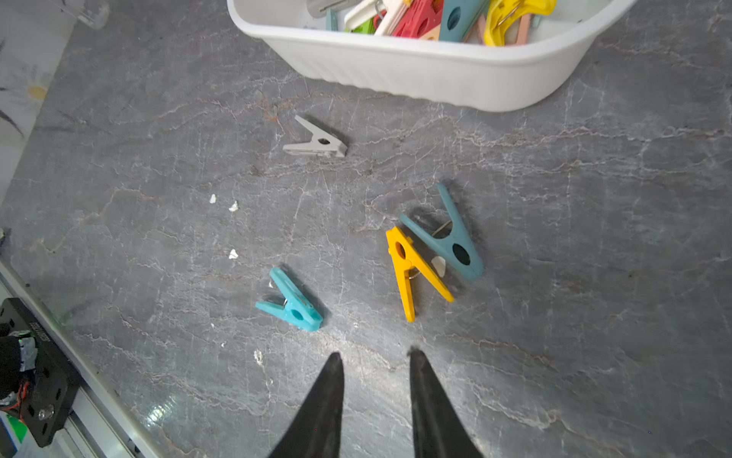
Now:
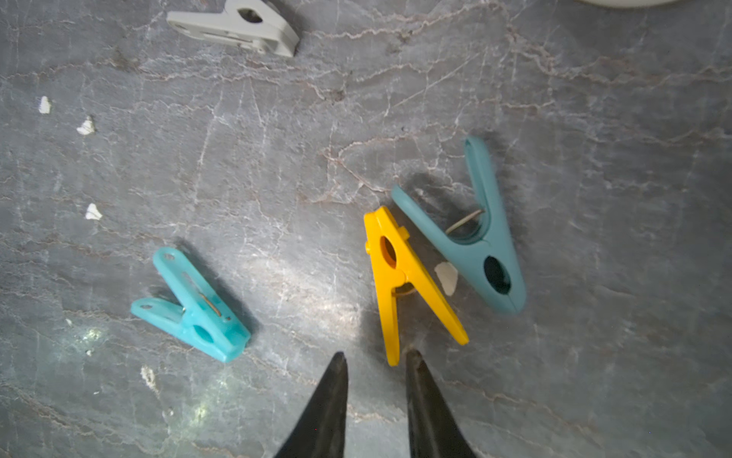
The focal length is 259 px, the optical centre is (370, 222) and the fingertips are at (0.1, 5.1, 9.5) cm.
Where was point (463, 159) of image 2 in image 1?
[439, 196]
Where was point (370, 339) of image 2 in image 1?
[396, 312]
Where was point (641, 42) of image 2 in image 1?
[525, 124]
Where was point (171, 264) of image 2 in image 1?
[278, 274]
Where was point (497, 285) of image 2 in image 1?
[464, 261]
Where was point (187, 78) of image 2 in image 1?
[289, 174]
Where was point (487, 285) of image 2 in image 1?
[457, 261]
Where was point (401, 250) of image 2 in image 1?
[408, 249]
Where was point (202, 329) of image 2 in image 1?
[297, 312]
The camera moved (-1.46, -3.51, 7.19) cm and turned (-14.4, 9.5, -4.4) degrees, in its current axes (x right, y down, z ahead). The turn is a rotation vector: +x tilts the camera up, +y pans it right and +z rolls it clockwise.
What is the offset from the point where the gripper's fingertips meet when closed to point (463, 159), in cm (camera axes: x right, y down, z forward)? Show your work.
In image 1: (439, 196)
Lens distortion: small
With the camera's turn undone = (439, 196) rotated by (14.4, -9.5, 4.4) degrees = (401, 133)
Shift in x = 401 - 463 = -62 px
Pixels from centre = 401 - 370 = 31 px
Depth = (focal length * move right - pixels from centre * move ahead) / shift = (259 * (-1.46) - 31 * 7.19) / (-62) = (-378.14 - 222.89) / (-62) = -601.03 / (-62) = 9.7 cm
Right of the camera ~ 3.4 cm
Down from the camera ~ -2.2 cm
Offset = (right, down, depth) - fingertips = (3.4, -2.2, 9.7) - (0.1, 5.1, 9.5) = (3.3, -7.3, 0.2) cm
Is that point where the fingertips would close? no
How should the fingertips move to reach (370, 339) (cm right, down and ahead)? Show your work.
In image 1: (396, 312)
Lens distortion: small
With the camera's turn undone = (396, 312) rotated by (14.4, -9.5, 4.4) degrees = (348, 243)
Shift in y = 243 - 339 = -96 px
Pixels from centre = 243 - 222 = 21 px
Depth = (focal length * move down - pixels from centre * move ahead) / shift = (259 * (-3.51) - 21 * 7.19) / (-96) = (-909.09 - 150.99) / (-96) = -1060.08 / (-96) = 11.0 cm
Right of the camera ~ 0.0 cm
Down from the camera ~ 4.6 cm
Offset = (right, down, depth) - fingertips = (0.0, 4.6, 11.0) - (0.1, 5.1, 9.5) = (-0.1, -0.5, 1.5) cm
Is that point where the fingertips would close? no
